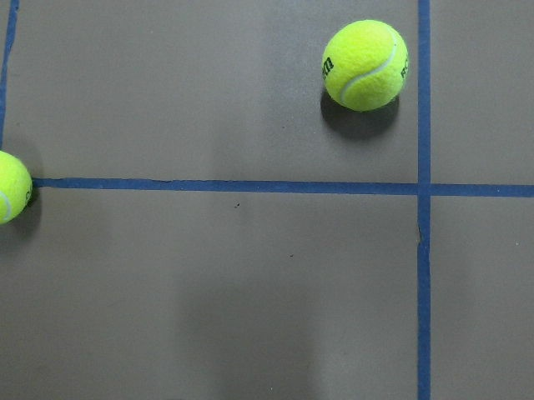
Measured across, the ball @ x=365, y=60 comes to 63 mm.
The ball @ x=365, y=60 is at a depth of 277 mm.
